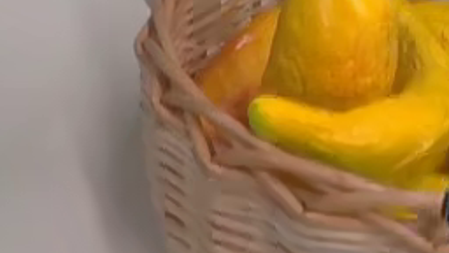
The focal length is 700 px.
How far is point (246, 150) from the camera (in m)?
0.20
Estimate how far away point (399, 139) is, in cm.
22.7
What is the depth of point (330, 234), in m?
0.20
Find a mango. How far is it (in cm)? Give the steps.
Position in the image: (334, 51)
Endpoints: (281, 16), (396, 47)
Size in the image = sqrt((396 - 281)**2 + (47 - 16)**2) = 119 px
Real size ~ 4.2 cm
Distance from the camera = focal length * real size / size in the image = 700 * 4.2 / 119 = 24.7 cm
